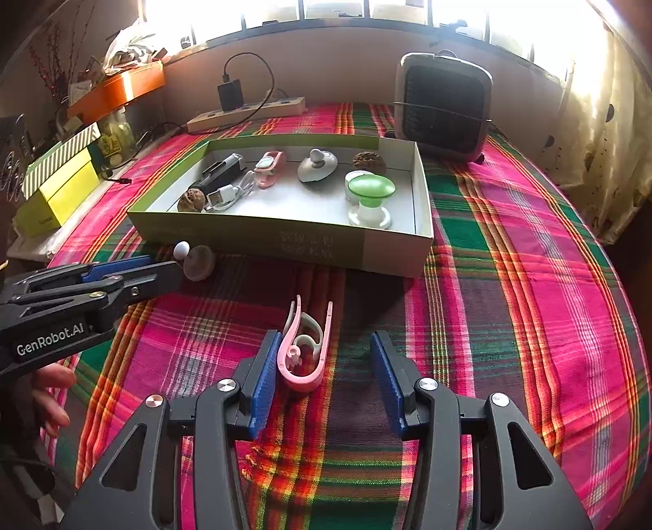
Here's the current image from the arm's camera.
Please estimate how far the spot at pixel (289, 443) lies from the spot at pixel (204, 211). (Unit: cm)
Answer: 20.0 centimetres
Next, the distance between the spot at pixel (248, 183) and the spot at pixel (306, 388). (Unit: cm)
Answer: It comes to 19.5 centimetres.
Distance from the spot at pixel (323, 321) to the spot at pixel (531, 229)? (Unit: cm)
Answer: About 21.9 centimetres.
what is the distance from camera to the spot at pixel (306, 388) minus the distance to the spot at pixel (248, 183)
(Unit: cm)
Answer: Roughly -11.8 centimetres.
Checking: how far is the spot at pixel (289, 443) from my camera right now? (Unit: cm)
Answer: Its depth is about 9.6 centimetres.
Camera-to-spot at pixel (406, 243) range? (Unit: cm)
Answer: About 13.0 centimetres from the camera.
